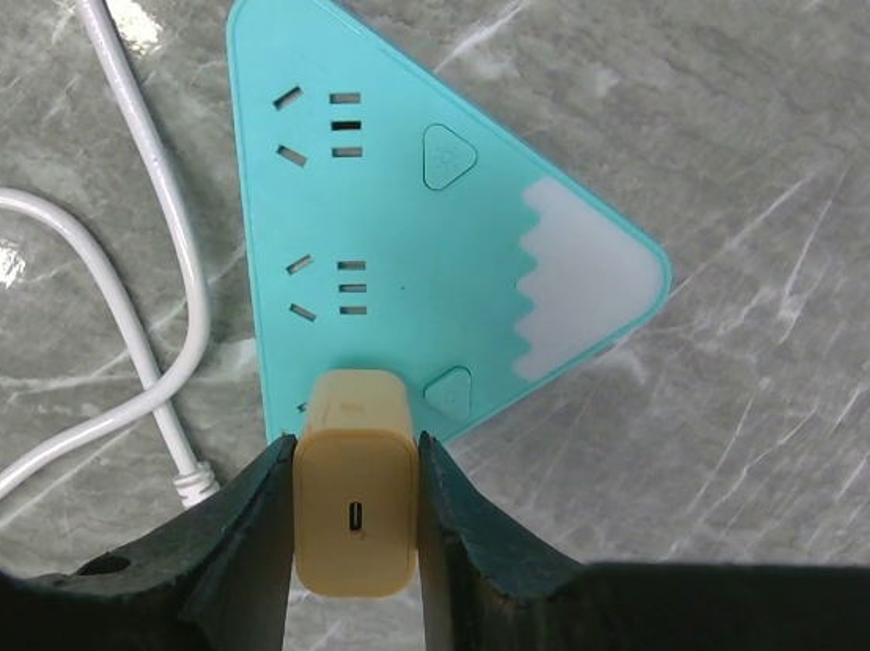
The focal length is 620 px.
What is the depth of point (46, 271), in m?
0.188
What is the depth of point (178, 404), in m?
0.210
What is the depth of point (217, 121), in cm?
18.0
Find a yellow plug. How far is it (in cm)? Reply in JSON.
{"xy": [357, 455], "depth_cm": 13.1}
